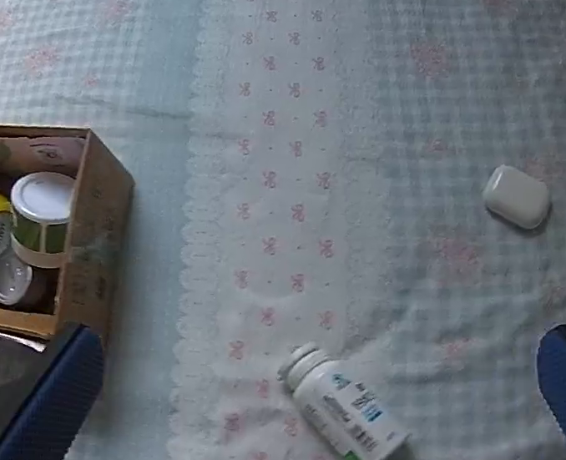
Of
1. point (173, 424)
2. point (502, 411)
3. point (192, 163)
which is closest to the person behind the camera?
point (502, 411)

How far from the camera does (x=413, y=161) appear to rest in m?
0.442

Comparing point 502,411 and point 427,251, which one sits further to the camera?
point 427,251

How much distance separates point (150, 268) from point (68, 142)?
132 millimetres

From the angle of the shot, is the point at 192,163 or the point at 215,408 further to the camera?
the point at 192,163

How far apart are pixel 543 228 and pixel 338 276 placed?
7.27 inches

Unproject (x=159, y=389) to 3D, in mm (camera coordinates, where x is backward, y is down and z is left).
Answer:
(-412, 136, 106)

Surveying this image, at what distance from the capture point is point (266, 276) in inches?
17.02

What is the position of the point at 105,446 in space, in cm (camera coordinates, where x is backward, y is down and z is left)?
(-39.8, 18.9, 15.5)

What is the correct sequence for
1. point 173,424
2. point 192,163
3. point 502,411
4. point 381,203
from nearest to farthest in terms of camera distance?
point 502,411 → point 173,424 → point 381,203 → point 192,163

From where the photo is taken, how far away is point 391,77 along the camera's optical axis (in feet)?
1.534

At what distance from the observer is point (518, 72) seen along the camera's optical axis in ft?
1.481

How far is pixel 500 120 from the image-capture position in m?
0.440

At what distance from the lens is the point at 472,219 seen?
421 millimetres

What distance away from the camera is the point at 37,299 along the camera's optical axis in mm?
424

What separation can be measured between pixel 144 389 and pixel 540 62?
0.488m

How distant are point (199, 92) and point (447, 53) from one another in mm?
250

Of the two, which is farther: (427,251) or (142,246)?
(142,246)

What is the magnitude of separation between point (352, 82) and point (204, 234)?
199mm

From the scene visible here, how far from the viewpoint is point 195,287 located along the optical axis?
0.438 meters

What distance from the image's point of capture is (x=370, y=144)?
0.453 m

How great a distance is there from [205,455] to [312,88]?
34.4cm

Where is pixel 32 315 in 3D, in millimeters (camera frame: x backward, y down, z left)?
(-400, 77, 216)
